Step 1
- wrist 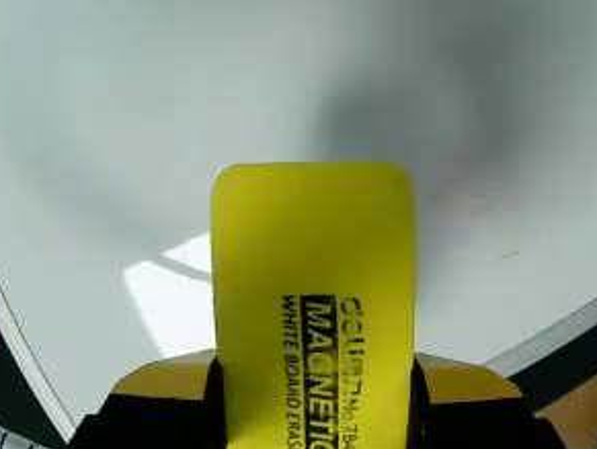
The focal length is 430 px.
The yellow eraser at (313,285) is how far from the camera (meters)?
0.095
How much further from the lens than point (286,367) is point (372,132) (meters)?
0.102
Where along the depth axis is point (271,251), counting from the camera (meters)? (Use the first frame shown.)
0.095
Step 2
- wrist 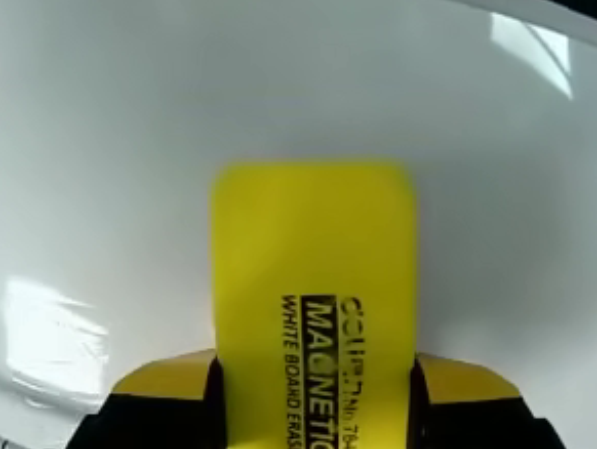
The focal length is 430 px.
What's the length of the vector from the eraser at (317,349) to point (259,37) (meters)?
0.111
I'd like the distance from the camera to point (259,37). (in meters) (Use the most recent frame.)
0.147
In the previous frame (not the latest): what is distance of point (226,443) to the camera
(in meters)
0.094
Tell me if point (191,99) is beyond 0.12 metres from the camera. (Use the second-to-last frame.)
yes
